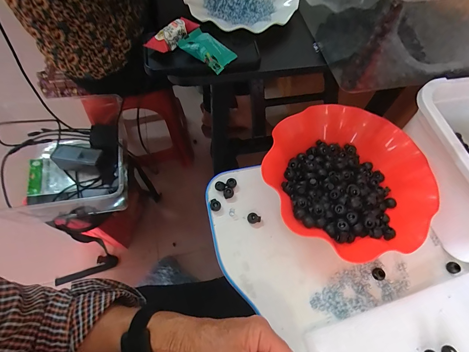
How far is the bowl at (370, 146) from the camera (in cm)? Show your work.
Endpoints: (265, 183), (437, 183)
Real span ≈ 24.8 cm
Span in the image = 437 - 265 = 172 px
Focal length ≈ 260 px
Depth = focal length × real span / span in the image = 260 × 24.8 / 172 = 37.5 cm
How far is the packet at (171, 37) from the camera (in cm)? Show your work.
Endpoints: (144, 45), (199, 25)
Real span ≈ 8.3 cm
Span in the image = √((199 - 144)² + (45 - 25)²) = 59 px
Depth = focal length × real span / span in the image = 260 × 8.3 / 59 = 36.6 cm
